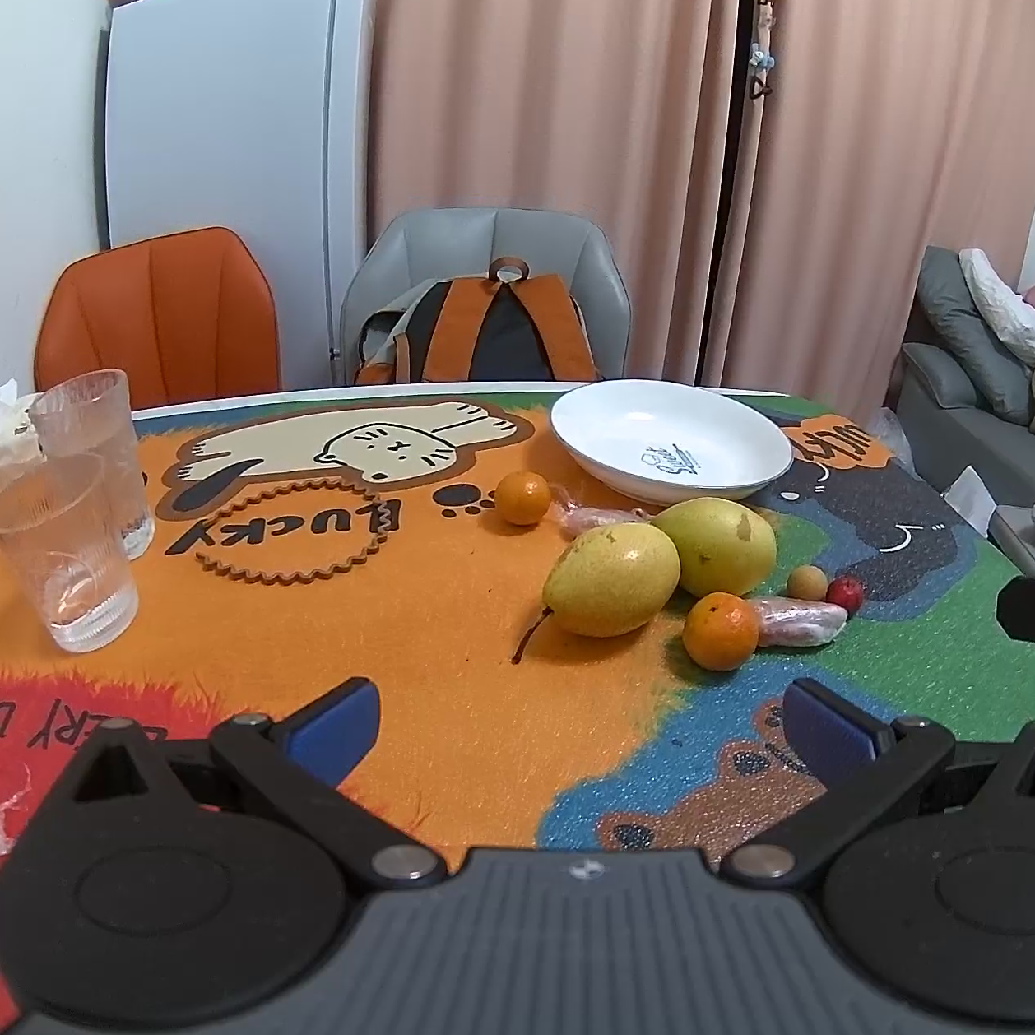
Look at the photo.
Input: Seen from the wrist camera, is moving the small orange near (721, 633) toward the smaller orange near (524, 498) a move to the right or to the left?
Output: left
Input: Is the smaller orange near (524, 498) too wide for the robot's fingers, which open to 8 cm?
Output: no
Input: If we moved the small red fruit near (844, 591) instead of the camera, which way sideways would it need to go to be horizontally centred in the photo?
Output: left
